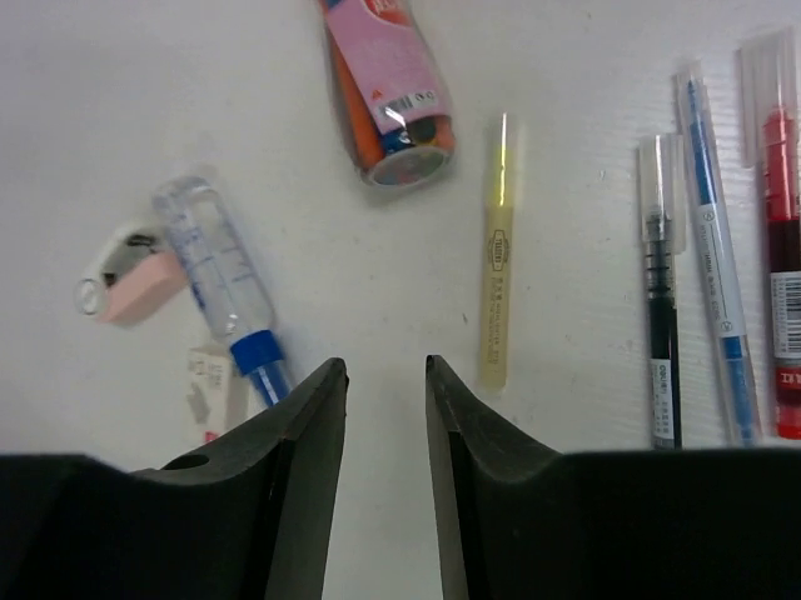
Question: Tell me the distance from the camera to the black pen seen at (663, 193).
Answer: About 18.5 cm.

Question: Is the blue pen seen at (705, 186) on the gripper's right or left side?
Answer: Right, as far as I can tell.

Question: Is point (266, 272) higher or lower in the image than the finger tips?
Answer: Point (266, 272) is higher in the image.

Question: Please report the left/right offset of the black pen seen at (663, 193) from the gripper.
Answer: 10.4 cm to the right, roughly.

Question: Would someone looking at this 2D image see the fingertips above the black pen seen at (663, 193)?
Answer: No.

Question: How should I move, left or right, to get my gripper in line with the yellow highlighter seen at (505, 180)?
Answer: It's right for the yellow highlighter.

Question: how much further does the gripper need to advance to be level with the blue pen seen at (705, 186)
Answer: 6.6 cm or so.

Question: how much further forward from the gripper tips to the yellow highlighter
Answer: 9.4 cm more.

